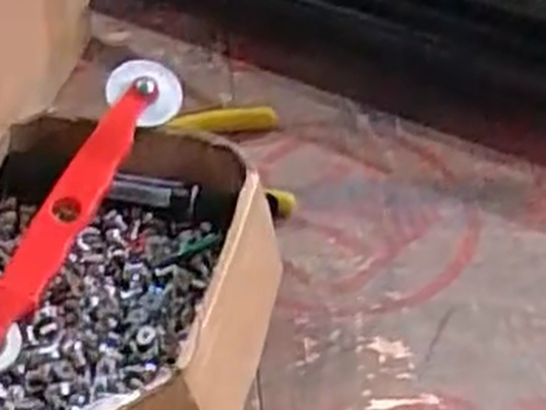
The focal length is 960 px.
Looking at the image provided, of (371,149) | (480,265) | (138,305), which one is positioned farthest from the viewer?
(371,149)

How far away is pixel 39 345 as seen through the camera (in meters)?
0.473

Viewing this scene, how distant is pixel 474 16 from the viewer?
0.649 m

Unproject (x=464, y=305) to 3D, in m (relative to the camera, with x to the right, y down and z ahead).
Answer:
(0.105, 0.055, 0.542)

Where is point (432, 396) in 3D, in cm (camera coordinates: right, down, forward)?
(7.9, 9.6, 49.1)

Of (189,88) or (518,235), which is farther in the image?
(189,88)

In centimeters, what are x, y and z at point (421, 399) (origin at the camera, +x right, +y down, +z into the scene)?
(7.4, 9.7, 49.0)

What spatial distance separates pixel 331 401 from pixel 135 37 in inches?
13.14

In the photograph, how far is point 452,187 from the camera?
610 mm

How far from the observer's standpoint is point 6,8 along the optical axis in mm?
497

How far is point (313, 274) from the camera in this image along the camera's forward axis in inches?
21.68

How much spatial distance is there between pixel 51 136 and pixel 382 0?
25.9cm

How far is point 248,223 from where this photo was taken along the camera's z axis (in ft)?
1.624

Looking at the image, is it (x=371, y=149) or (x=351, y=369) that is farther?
(x=371, y=149)

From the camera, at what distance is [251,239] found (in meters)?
0.496

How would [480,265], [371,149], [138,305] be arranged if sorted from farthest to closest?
[371,149] → [480,265] → [138,305]

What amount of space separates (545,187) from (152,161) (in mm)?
249

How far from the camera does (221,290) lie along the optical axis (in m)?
0.453

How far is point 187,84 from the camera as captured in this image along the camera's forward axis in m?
0.690

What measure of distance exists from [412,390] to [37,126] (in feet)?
0.826

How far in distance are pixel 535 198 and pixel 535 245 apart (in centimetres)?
4.1

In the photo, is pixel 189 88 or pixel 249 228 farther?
pixel 189 88

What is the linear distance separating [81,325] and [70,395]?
4.4 centimetres
